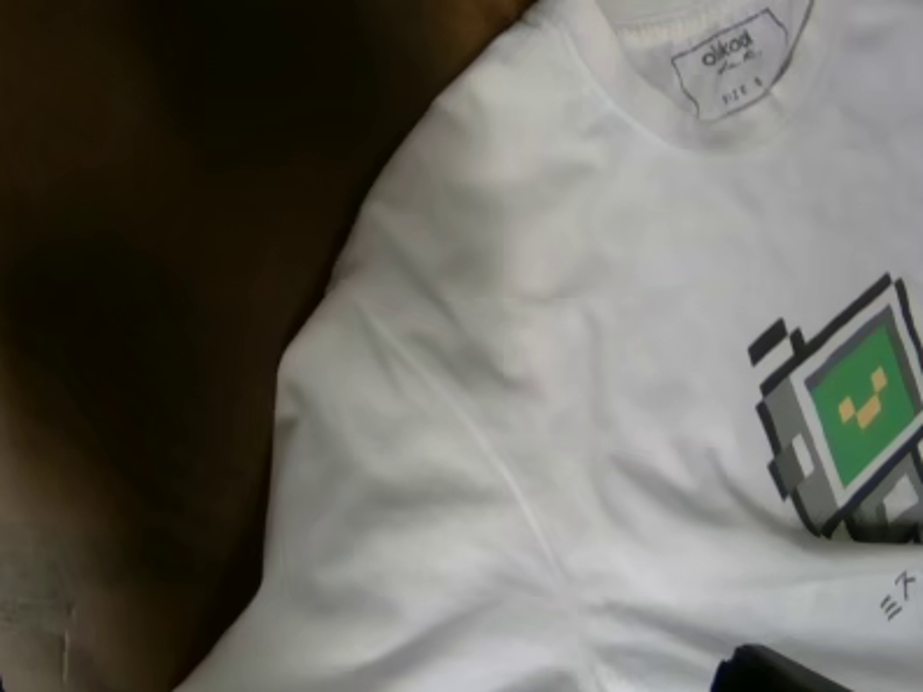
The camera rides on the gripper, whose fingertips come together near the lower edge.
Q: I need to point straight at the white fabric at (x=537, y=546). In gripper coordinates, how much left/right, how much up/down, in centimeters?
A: 6.4 to the right / 9.0 down
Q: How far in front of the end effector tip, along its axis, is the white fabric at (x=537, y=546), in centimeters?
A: 15.7
